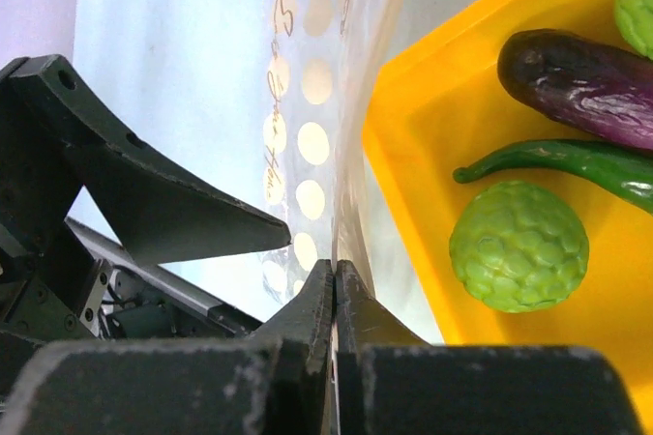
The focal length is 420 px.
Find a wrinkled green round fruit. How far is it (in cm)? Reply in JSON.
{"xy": [519, 246], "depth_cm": 20.7}
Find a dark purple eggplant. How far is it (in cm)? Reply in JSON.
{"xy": [600, 90], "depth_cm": 20.6}
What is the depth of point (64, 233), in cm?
17.6
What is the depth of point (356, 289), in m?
0.112
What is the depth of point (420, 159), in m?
0.287
